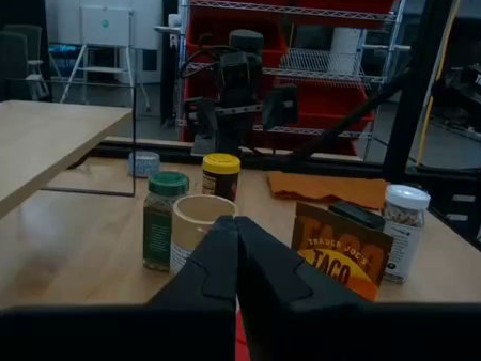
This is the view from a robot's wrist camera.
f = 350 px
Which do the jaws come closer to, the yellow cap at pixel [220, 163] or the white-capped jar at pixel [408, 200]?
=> the yellow cap
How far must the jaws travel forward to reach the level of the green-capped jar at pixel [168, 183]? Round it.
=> 0.25 m
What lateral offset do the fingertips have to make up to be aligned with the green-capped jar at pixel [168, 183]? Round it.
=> left by 0.05 m
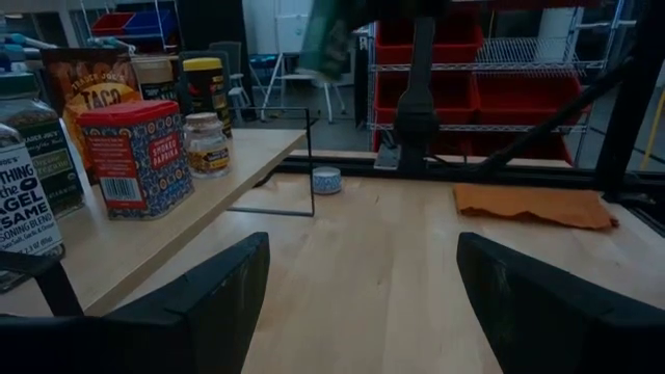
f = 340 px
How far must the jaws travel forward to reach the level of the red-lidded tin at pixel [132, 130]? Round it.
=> 0.14 m
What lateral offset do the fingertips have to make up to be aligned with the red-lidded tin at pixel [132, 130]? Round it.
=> left by 0.15 m
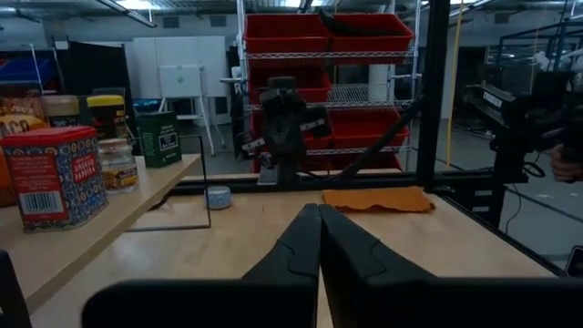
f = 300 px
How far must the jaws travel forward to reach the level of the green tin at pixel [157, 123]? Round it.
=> 0.33 m
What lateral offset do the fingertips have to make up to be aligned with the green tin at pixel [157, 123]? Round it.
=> left by 0.21 m
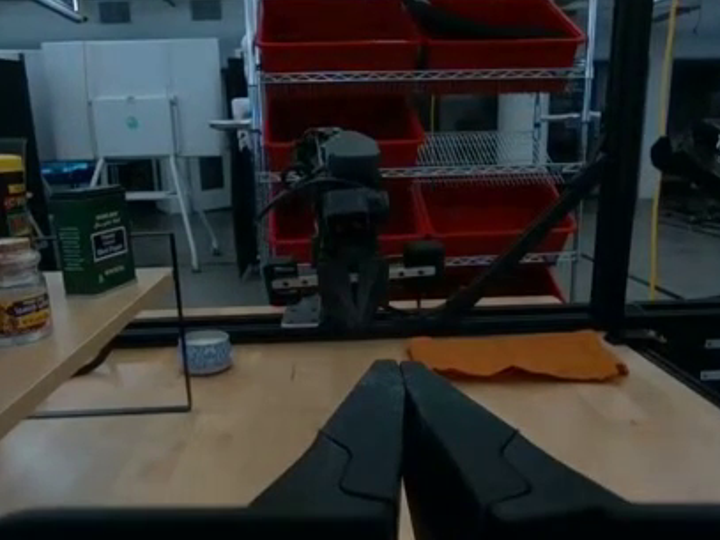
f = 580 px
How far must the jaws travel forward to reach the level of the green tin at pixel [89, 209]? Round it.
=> 0.34 m
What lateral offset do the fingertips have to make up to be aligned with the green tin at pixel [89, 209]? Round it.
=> left by 0.21 m
